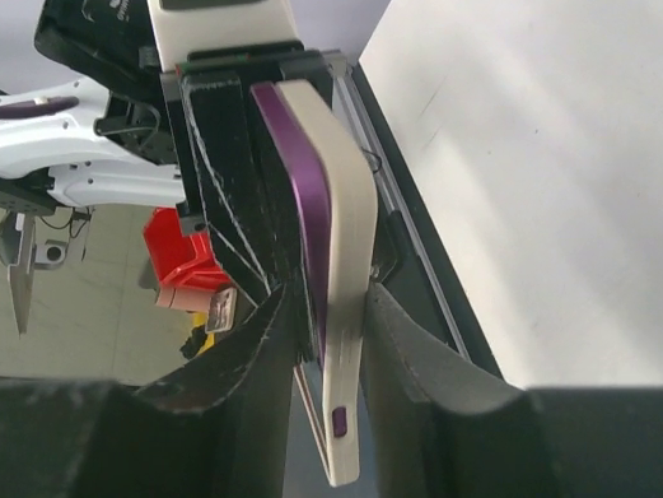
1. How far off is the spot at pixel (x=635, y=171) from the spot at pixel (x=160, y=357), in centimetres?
273.7
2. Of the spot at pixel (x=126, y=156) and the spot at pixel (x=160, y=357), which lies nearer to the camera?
spot at pixel (x=126, y=156)
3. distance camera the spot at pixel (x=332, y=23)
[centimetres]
73.2
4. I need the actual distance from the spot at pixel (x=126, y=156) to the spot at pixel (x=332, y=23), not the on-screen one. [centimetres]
46.0
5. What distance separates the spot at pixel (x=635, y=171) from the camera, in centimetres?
29.5
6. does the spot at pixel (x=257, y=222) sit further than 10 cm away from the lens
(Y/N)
Y
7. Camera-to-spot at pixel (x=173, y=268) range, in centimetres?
90.7
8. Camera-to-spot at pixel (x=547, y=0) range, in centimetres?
38.4
